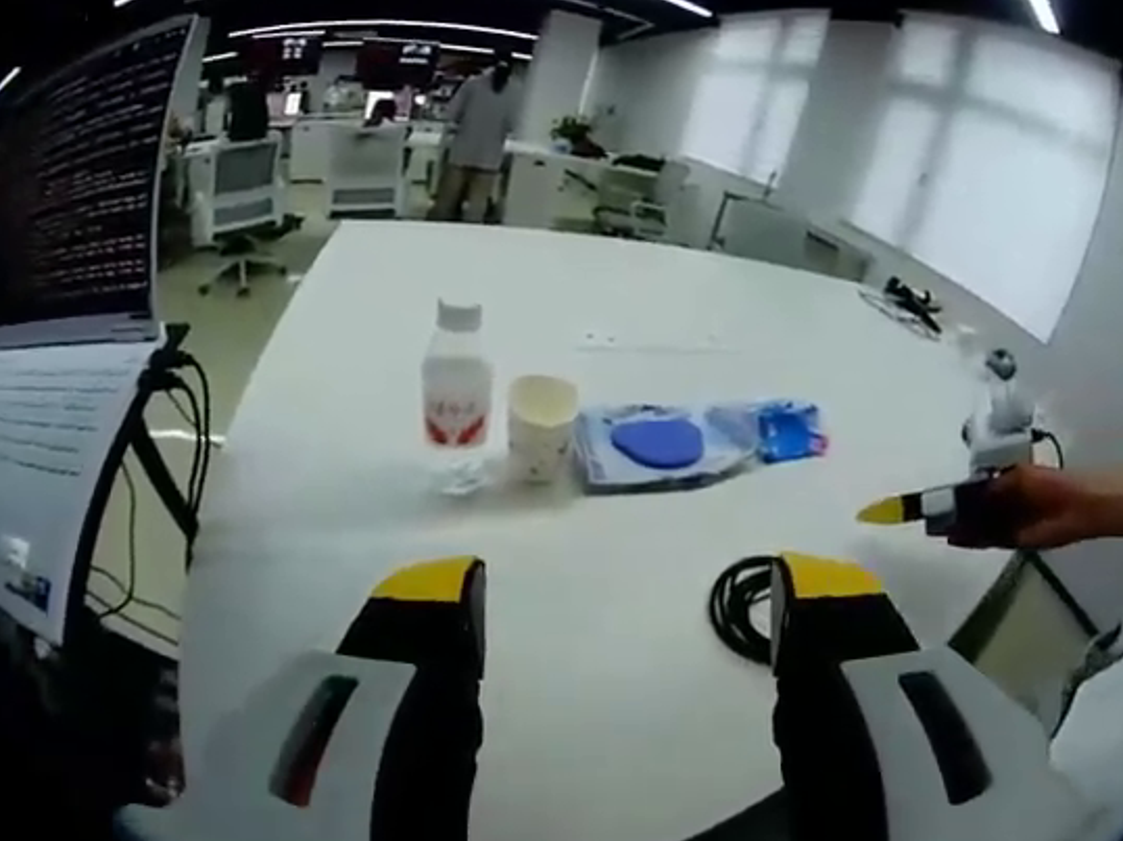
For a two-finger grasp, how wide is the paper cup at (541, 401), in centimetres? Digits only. 5.4
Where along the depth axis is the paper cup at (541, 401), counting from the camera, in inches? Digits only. 15.3
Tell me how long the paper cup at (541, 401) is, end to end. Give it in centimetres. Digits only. 9.7
